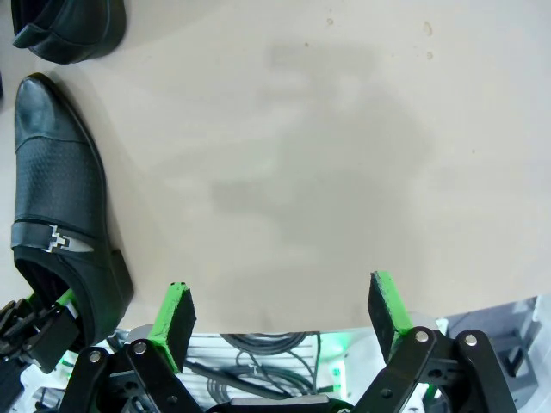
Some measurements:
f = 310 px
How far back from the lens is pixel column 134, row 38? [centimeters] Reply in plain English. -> Approximately 21 centimeters.
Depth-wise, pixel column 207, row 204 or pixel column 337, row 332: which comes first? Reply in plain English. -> Pixel column 207, row 204, by the look of it.
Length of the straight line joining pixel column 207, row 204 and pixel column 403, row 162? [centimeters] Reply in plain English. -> Looks like 17 centimeters.
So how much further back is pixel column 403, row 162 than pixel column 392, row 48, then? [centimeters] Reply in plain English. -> Roughly 4 centimeters.
